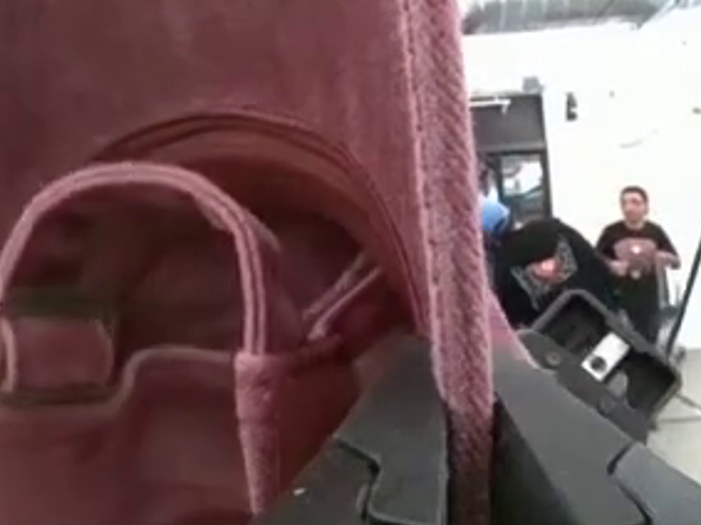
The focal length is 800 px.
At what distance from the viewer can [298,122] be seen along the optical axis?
0.164 metres

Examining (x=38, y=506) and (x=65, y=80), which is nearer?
(x=38, y=506)

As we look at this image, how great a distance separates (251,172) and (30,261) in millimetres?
45

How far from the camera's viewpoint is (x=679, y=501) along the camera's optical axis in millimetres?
63

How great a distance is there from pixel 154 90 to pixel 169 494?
0.275ft

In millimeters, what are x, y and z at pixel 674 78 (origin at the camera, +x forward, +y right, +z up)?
(5253, 2177, 1241)

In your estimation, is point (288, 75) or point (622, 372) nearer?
point (288, 75)

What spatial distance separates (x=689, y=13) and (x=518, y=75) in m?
1.196

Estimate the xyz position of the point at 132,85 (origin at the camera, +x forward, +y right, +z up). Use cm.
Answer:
(17.4, -4.7, 3.9)

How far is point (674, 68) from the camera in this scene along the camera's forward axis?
525.2 centimetres

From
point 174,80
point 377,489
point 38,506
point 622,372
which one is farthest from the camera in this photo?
point 622,372

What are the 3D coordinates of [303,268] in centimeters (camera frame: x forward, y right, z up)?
(15.5, -0.9, -0.1)

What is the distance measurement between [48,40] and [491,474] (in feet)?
0.452

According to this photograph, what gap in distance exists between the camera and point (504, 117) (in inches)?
210.43

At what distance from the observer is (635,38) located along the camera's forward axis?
526.0cm

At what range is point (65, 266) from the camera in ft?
0.510

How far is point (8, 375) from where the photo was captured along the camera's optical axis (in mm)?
150

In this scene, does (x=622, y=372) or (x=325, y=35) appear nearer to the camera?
(x=325, y=35)

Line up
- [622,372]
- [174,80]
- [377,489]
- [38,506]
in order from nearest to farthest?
[377,489] → [38,506] → [174,80] → [622,372]

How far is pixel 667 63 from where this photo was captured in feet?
17.227

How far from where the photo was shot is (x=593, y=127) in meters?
5.294

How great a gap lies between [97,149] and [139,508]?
0.251ft

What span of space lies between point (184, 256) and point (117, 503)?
0.158 ft
